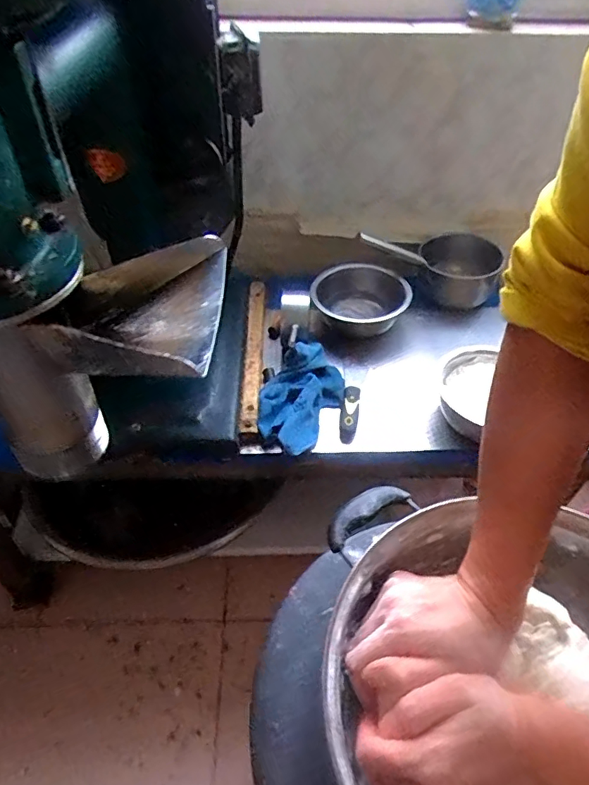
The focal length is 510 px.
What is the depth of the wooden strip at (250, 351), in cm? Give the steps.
Edges: (260, 281), (247, 439)
True span ≈ 28.8 cm
Span in pixels = √((260 − 247)² + (439 − 281)²) = 159 px
Distance from the camera = focal length × true span / span in pixels = 510 × 28.8 / 159 = 92.4 cm
